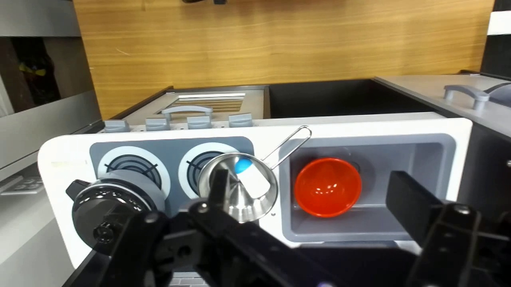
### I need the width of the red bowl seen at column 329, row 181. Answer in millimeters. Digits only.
107

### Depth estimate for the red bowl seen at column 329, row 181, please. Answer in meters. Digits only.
0.506

